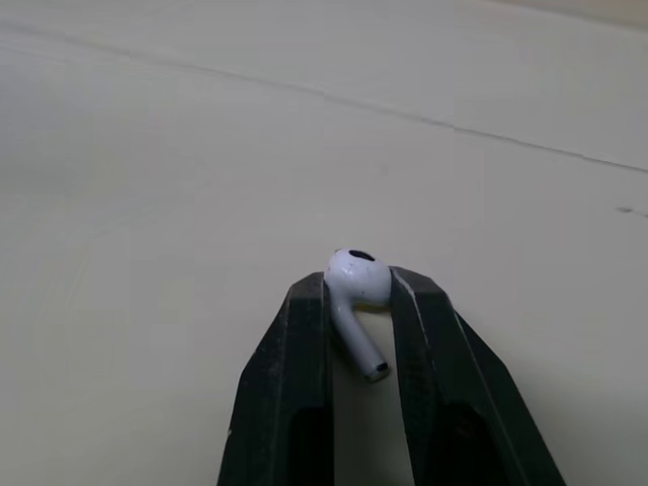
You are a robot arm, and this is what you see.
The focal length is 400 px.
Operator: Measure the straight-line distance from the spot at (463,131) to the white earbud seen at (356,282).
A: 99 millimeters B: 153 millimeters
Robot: A
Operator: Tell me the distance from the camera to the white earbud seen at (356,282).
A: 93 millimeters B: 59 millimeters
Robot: A
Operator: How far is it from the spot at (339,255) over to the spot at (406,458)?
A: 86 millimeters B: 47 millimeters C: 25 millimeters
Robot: B
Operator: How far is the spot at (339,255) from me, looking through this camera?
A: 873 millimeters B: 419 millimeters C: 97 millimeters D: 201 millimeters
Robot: C
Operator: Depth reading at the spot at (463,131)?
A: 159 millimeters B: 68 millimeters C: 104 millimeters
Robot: A
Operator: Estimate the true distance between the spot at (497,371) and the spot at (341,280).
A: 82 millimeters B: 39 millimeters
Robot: B
